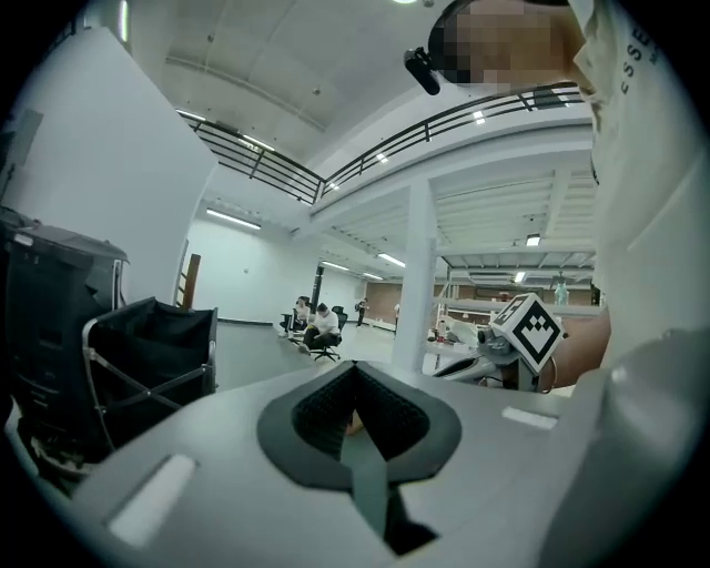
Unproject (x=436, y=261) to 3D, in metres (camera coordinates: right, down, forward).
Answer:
(0.759, -0.191, 1.466)

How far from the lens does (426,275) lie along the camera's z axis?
1373 millimetres

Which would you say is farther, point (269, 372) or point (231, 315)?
point (231, 315)

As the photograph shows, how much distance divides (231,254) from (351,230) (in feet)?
9.110

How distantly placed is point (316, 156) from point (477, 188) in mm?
4268

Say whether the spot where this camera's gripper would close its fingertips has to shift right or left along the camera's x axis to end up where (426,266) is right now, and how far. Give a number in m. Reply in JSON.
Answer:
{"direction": "right", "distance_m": 0.612}

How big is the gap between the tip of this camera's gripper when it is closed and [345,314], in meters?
3.389

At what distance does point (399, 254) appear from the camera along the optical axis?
479.4cm

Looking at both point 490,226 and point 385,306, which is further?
point 385,306

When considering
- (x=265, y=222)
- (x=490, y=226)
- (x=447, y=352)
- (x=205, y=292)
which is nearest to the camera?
(x=447, y=352)

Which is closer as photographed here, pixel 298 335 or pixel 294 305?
pixel 298 335

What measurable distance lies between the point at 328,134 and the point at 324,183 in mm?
1925

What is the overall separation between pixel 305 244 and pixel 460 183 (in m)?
3.944

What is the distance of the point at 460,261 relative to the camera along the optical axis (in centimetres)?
154.5

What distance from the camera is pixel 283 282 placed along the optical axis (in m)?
4.091

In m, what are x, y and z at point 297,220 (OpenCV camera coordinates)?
(-1.156, -1.253, 3.206)

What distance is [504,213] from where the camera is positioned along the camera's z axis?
1944 millimetres

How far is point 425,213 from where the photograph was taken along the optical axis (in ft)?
4.845

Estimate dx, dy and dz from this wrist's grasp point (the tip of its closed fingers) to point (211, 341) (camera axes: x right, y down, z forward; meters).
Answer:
(-0.518, 0.158, 0.362)

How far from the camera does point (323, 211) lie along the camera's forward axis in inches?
116.22

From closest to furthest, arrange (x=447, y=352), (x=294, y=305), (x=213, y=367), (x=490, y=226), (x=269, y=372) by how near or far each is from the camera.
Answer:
(x=213, y=367), (x=447, y=352), (x=269, y=372), (x=490, y=226), (x=294, y=305)

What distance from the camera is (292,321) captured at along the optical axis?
11.241ft

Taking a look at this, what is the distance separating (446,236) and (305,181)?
329.3cm

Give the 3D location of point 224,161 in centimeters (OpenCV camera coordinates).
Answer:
(-232.9, -216.0, 216.7)

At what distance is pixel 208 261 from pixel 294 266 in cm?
207.1

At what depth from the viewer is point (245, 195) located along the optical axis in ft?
8.150

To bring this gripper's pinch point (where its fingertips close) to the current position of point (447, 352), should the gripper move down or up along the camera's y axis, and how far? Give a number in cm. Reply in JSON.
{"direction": "down", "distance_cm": 52.4}
